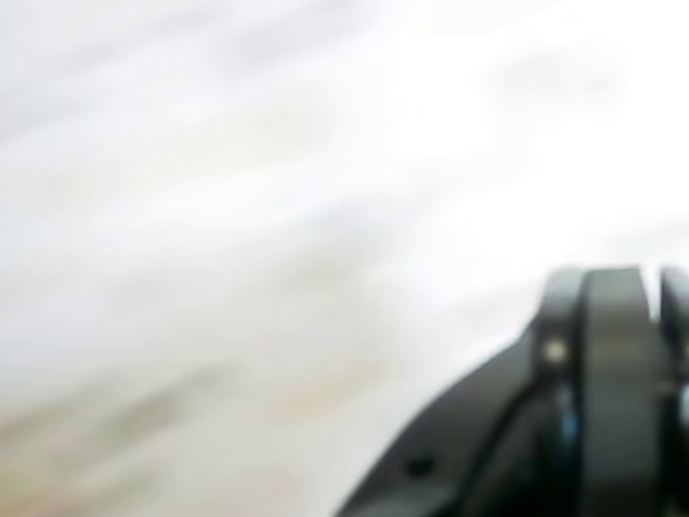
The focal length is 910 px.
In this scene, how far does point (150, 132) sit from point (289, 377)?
0.050 metres

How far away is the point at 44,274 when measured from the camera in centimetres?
18.4

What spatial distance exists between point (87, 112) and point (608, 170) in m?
0.093

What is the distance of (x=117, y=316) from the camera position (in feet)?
0.590

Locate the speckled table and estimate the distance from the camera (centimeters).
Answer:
[27,102], 18.7 centimeters

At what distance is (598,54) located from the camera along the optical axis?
163 mm

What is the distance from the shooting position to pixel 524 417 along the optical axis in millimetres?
94

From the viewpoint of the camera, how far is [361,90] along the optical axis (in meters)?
0.173

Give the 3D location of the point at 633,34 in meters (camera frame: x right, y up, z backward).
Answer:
(0.052, 0.041, -0.162)

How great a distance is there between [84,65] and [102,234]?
30 mm

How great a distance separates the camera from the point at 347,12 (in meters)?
0.175

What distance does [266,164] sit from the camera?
17.6 centimetres

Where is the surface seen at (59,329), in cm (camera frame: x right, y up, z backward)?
(-4.8, -1.4, -18.2)

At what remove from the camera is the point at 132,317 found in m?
0.179

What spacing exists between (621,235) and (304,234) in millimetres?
57
